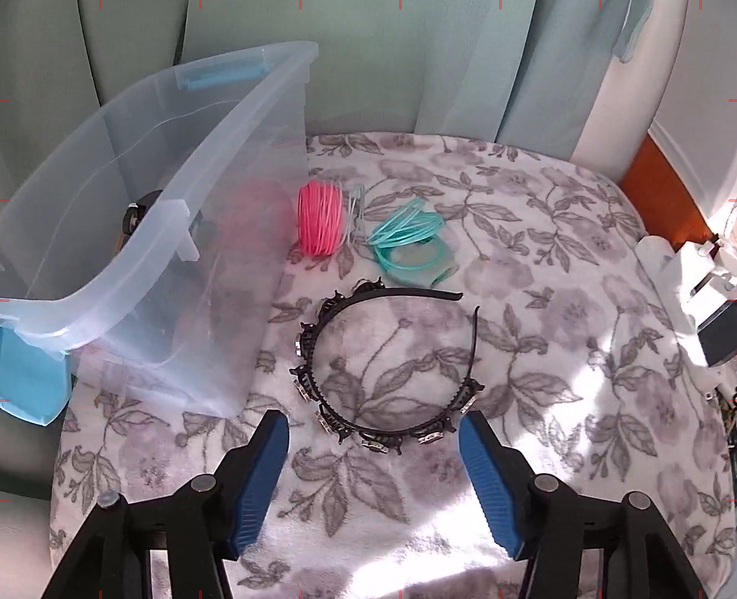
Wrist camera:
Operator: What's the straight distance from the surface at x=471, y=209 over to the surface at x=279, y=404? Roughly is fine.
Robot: They're about 0.26 m apart.
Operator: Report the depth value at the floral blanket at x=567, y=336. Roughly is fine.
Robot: About 0.25 m from the camera.
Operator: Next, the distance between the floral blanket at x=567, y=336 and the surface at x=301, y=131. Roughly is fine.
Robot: That's roughly 0.30 m.
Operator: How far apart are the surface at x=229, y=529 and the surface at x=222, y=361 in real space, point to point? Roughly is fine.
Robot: Somewhere around 0.13 m.
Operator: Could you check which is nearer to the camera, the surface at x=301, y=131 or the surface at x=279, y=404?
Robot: Should be the surface at x=279, y=404.
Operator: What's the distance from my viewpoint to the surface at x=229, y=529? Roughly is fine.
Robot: 0.06 m, roughly.
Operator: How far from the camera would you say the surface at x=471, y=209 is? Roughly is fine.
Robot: Maybe 0.34 m.
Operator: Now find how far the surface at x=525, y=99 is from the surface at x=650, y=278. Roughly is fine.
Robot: Around 0.26 m.
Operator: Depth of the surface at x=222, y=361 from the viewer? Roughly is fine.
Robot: Roughly 0.18 m from the viewpoint.
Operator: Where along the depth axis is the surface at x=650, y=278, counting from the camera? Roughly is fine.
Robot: About 0.29 m from the camera.
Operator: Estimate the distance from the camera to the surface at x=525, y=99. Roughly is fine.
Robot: It's about 0.34 m away.
